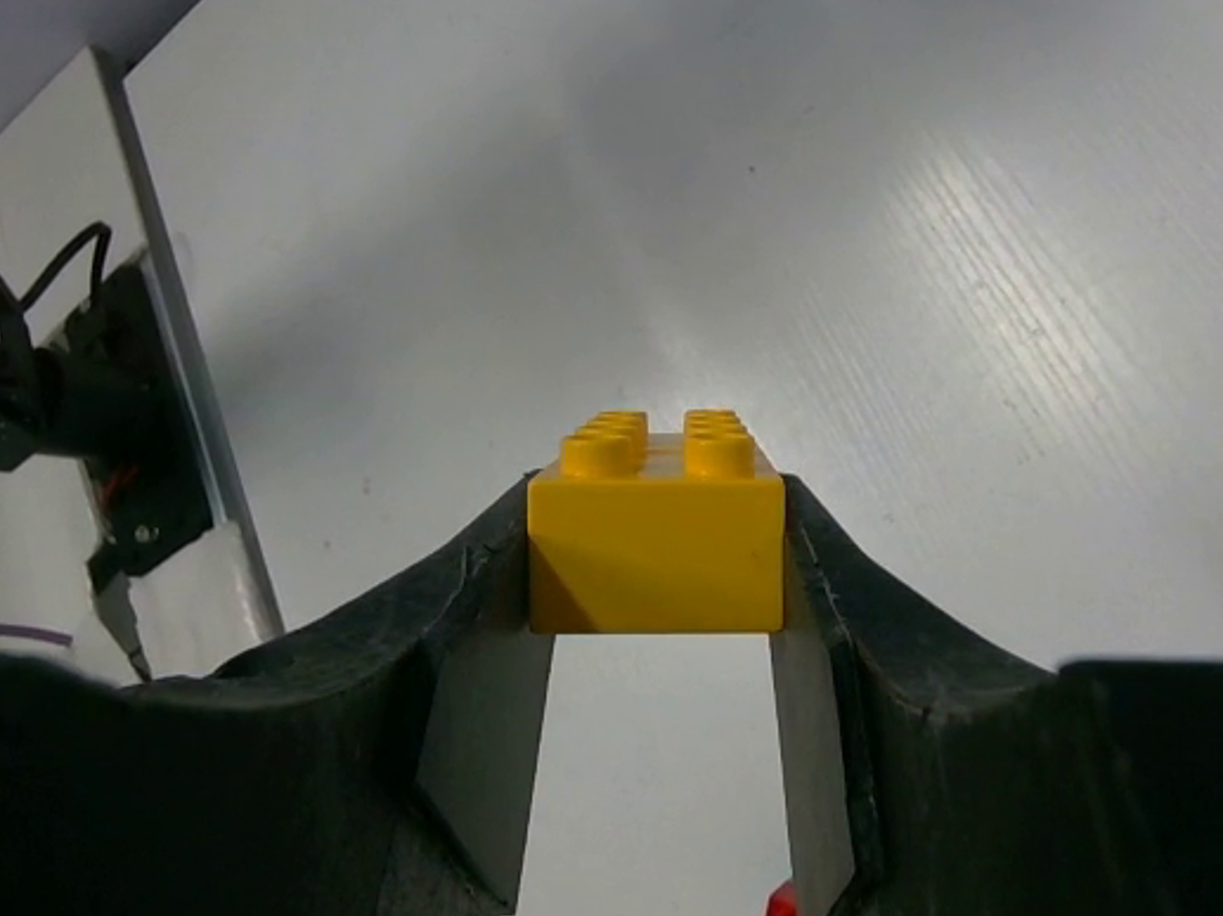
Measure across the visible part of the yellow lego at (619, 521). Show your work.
True size ≈ 3.2 cm
Edge pixels: (528, 523), (781, 520)
Apparent size = sqrt((781 - 528)^2 + (523 - 520)^2) = 253 px
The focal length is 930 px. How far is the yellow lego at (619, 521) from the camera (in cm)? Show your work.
Depth = focal length * true size / apparent size = 930 * 3.2 / 253 = 11.8 cm
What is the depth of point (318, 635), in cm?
8.4
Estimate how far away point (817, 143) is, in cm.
42.1
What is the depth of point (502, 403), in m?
0.470
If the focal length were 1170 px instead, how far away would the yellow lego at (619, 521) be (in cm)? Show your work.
Depth = focal length * true size / apparent size = 1170 * 3.2 / 253 = 14.8 cm
